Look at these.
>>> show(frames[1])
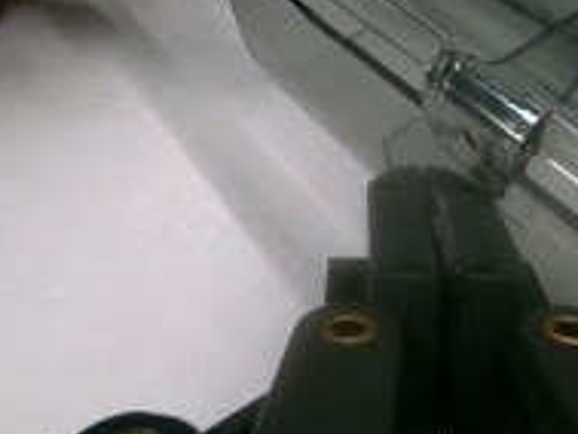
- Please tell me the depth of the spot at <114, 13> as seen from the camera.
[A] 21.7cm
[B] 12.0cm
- A
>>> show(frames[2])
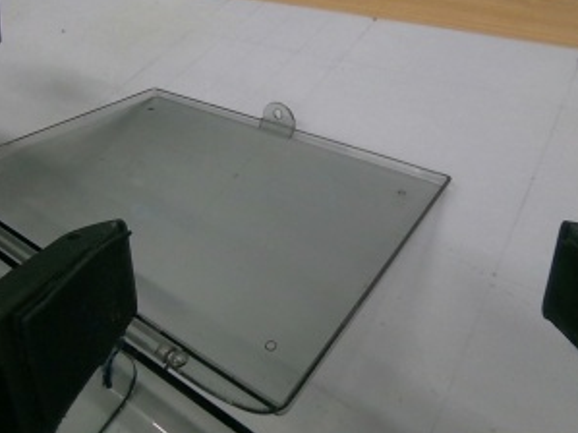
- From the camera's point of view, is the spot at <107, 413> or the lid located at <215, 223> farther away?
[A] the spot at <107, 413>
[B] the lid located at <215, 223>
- B
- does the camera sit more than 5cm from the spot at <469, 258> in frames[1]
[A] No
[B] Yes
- B
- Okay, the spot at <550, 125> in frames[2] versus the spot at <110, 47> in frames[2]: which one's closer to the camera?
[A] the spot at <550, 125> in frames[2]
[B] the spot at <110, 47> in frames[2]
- A
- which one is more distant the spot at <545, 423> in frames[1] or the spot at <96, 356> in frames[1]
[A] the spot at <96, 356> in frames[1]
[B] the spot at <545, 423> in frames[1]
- A
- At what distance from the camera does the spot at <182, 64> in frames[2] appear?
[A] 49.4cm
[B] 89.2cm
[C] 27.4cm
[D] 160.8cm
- C
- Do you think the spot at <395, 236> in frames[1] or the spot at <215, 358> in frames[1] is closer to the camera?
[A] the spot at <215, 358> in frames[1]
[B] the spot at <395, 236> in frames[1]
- B
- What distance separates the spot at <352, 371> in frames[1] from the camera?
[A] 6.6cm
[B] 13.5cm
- A
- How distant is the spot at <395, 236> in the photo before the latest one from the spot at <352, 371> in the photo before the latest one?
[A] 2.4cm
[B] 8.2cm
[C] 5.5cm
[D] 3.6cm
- A
